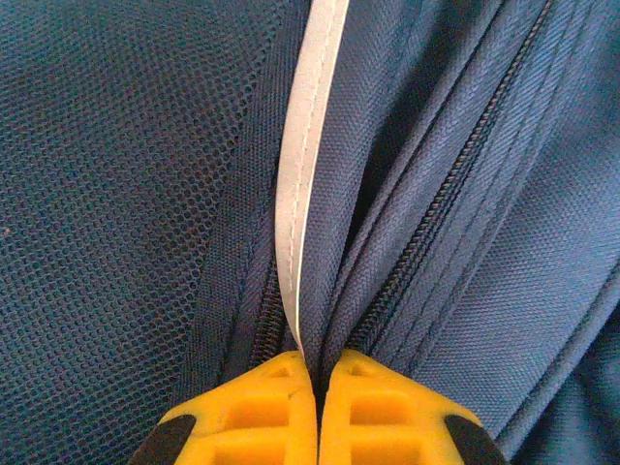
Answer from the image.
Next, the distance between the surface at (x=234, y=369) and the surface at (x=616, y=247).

about 10.5 cm

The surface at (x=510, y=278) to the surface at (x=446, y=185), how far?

about 3.1 cm

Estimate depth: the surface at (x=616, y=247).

about 9.8 cm

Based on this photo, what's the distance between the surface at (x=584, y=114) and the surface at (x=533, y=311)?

about 5.2 cm

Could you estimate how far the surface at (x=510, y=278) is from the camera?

about 9.8 cm

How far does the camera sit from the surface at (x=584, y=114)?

about 9.7 cm

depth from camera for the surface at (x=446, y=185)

about 8.9 cm

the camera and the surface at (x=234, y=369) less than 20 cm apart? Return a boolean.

true

